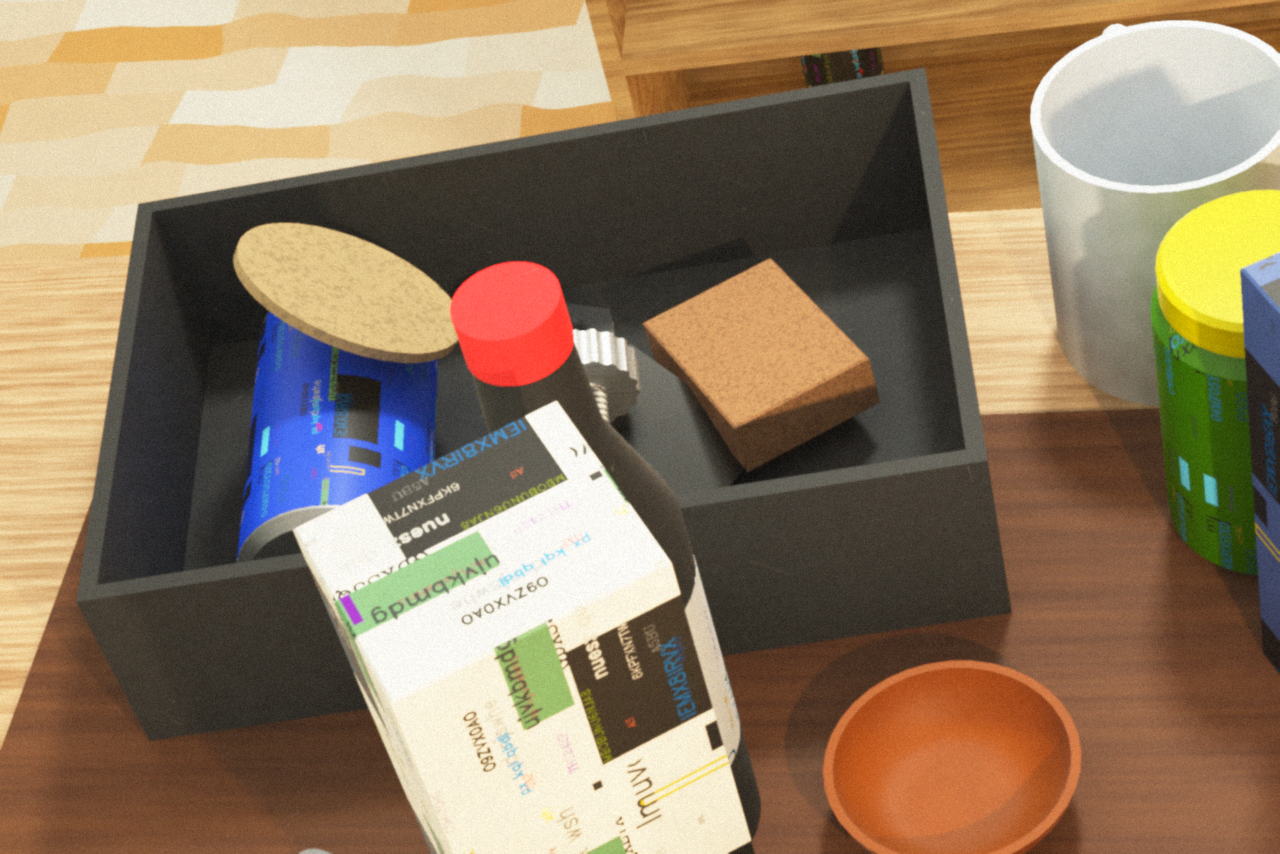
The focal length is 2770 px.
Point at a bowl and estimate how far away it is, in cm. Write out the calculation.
Pixel: (952, 762)
Endpoints: (825, 757), (1080, 757)
Apparent size = 1080 − 825 = 255 px
Actual size ≈ 7.9 cm
Depth = focal length × actual size / apparent size = 2770 × 7.9 / 255 = 85.8 cm
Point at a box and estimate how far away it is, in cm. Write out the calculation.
Pixel: (763, 363)
Endpoints: (696, 396), (834, 324)
Apparent size = √((834 − 696)² + (396 − 324)²) = 156 px
Actual size ≈ 5.6 cm
Depth = focal length × actual size / apparent size = 2770 × 5.6 / 156 = 99.4 cm
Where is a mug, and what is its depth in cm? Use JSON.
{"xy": [1142, 136], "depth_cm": 100.0}
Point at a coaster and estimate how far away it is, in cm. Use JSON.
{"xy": [346, 292], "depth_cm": 98.1}
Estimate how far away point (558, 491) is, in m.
0.680
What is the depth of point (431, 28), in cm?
282.5
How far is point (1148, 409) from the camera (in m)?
0.976
